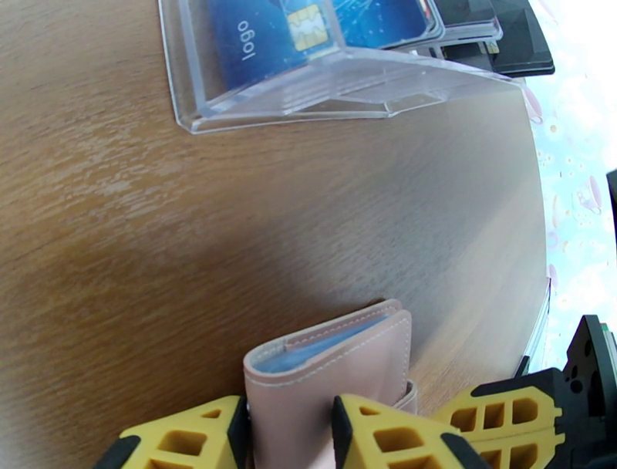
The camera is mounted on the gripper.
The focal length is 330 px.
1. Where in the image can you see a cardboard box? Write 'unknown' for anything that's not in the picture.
unknown
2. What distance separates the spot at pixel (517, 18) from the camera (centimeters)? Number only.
7.1
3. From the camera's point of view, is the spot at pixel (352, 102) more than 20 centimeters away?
no
